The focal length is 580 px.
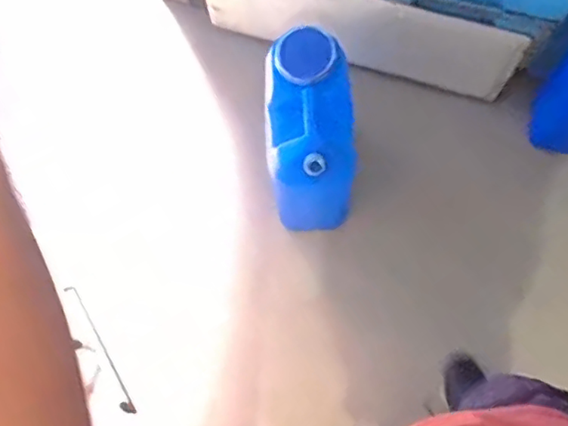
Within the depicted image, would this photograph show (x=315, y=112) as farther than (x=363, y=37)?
No

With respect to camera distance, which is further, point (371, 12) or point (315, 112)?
point (371, 12)

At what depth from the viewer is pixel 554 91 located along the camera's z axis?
137.0 cm

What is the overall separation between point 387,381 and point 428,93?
29.79 inches

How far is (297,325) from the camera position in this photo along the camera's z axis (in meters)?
1.436

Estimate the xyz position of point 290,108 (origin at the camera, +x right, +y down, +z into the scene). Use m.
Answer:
(0.014, -0.209, 1.145)

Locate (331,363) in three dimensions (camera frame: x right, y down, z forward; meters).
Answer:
(0.117, 0.370, 1.419)

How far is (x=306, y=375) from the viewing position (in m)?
1.414

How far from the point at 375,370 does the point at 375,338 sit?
78 mm

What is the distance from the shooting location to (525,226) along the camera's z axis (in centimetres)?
165.7

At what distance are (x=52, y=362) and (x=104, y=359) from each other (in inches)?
42.29

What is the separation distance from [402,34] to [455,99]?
25.0cm

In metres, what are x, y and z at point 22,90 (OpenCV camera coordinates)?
(-0.819, -0.385, 1.826)

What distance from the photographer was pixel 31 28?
1840 mm

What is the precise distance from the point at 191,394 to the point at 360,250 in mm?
533

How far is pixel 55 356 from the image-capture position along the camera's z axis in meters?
0.345

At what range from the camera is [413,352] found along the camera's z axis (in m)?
1.419

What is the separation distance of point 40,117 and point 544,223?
1.561m

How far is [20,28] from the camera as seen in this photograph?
183.5cm

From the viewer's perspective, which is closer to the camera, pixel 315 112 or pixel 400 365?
pixel 315 112

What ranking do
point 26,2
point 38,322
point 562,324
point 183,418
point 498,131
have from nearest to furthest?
point 38,322 → point 183,418 → point 498,131 → point 562,324 → point 26,2

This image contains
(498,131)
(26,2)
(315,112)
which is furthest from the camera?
(26,2)

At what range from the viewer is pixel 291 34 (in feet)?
3.692
